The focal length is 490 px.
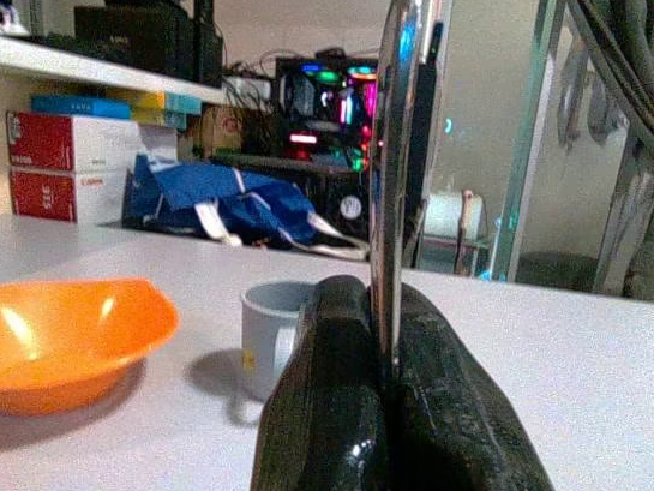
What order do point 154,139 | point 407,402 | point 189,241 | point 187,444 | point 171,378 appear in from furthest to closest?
point 154,139 → point 189,241 → point 171,378 → point 187,444 → point 407,402

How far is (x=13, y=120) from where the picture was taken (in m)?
0.941

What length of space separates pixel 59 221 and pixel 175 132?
1.253 feet

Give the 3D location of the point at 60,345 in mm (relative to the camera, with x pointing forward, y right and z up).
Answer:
(415, -229, -86)

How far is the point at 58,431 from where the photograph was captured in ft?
1.068

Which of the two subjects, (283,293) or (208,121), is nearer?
(283,293)

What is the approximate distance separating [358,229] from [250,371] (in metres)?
0.771

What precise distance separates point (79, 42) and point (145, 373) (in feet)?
2.629

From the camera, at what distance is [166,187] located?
96.4 cm

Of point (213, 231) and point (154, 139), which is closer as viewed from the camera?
point (213, 231)

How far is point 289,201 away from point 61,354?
653 millimetres

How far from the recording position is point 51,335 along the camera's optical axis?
414mm

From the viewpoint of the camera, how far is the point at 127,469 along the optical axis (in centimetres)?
29.6

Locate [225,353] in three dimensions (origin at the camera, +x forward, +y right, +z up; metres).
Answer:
(0.445, -0.094, -0.100)

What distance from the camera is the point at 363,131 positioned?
1396mm

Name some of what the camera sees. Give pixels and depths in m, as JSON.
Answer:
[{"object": "thin metal utensil", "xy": [399, 155], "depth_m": 0.057}]

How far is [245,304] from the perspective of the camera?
36.4cm

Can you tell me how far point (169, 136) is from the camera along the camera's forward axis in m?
1.204
